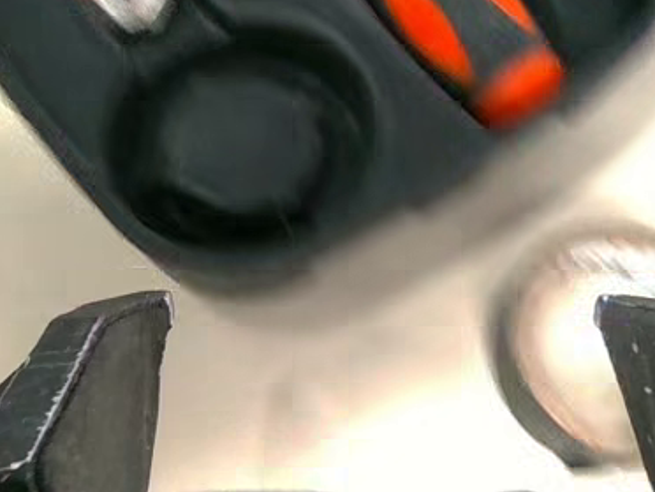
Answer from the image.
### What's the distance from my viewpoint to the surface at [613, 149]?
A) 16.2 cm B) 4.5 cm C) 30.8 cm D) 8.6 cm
A) 16.2 cm

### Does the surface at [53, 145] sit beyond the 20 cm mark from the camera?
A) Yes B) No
B) No

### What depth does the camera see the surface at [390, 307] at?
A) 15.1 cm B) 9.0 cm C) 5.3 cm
A) 15.1 cm

